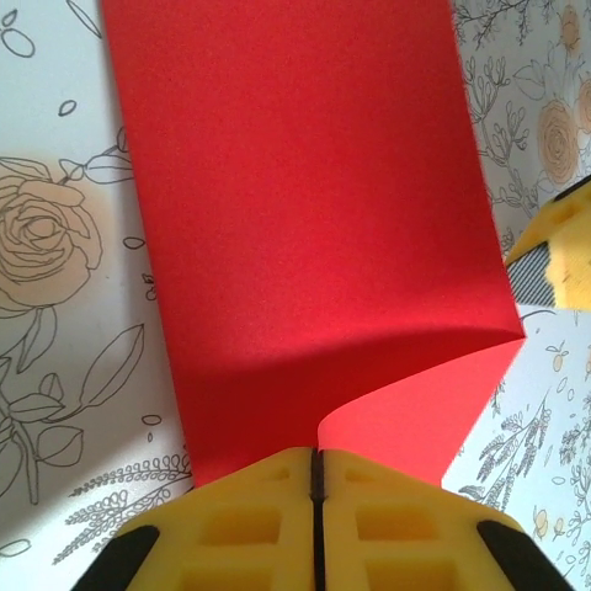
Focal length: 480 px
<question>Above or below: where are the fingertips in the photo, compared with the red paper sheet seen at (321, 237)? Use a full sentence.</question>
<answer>In the photo, the fingertips are below the red paper sheet seen at (321, 237).</answer>
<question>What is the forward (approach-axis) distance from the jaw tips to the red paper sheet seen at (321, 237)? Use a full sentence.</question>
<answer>Counting only the direction the gripper points, the red paper sheet seen at (321, 237) is ahead of the jaw tips by 0.050 m.</answer>
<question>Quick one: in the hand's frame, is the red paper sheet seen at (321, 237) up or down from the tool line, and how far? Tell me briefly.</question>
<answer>It's 0.031 m up.</answer>
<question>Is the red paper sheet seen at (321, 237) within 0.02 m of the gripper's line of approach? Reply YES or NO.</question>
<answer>NO</answer>
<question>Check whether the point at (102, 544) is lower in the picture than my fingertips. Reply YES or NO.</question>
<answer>YES.</answer>
